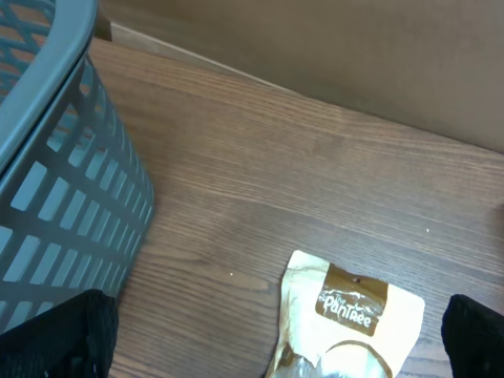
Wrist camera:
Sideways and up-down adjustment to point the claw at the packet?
Right by 8.0 cm; down by 20.7 cm
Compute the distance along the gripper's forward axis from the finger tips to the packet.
19.5 cm
